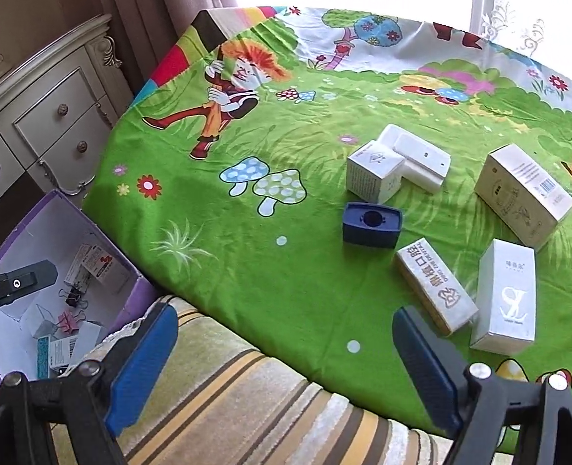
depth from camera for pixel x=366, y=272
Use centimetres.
Somewhere near 24.2 centimetres.
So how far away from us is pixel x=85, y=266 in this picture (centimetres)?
37.5 centimetres, roughly.
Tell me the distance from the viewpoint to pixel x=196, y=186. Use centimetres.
32.6 centimetres from the camera.
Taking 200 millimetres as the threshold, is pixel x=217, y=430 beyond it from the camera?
nope
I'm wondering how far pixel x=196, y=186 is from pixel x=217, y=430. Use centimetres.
Somewhere around 25.6 centimetres.
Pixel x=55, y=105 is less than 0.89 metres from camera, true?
yep
